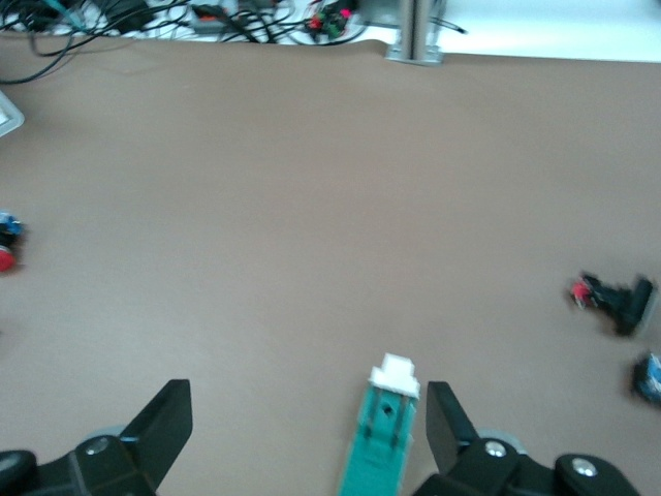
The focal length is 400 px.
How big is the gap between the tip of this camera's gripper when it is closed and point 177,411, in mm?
52

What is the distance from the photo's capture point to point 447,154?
514 mm

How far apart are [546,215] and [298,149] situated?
1.053ft

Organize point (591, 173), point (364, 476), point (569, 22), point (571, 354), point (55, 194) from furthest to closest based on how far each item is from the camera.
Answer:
point (569, 22) → point (55, 194) → point (591, 173) → point (571, 354) → point (364, 476)

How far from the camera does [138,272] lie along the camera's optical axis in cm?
47.4

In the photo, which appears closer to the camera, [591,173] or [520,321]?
[520,321]

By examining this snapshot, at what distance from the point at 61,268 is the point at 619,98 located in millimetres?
755

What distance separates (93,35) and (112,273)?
0.575 meters

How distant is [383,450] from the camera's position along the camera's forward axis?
0.317 m

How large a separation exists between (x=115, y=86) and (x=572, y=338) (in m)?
0.765

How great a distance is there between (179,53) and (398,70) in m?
0.394

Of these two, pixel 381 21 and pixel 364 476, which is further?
pixel 381 21

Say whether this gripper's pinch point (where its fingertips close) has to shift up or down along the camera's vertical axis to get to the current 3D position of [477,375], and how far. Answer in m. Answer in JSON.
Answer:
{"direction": "down", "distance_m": 0.052}

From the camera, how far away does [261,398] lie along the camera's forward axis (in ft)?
1.255

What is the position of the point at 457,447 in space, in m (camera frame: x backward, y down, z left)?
(-0.115, 0.056, -0.036)

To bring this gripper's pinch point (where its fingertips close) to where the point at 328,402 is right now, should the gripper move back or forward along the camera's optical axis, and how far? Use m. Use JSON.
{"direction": "forward", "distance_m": 0.209}

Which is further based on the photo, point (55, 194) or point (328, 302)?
point (55, 194)

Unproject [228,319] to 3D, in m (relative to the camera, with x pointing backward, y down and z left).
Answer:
(-0.429, 0.072, 0.112)

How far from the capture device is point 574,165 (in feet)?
1.586

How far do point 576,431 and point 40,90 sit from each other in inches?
36.18

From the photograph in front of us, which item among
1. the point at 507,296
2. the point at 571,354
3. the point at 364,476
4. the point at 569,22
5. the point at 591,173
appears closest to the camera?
the point at 364,476

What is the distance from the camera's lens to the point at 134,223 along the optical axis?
1.686 feet

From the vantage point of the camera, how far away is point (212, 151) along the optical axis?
567mm

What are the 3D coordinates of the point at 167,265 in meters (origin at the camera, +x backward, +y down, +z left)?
(-0.474, 0.015, 0.197)

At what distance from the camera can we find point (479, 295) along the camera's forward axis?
412mm

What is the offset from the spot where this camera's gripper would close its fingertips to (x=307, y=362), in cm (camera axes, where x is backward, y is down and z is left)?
(-23.2, 4.6, 1.6)

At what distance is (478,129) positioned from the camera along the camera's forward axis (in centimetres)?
53.1
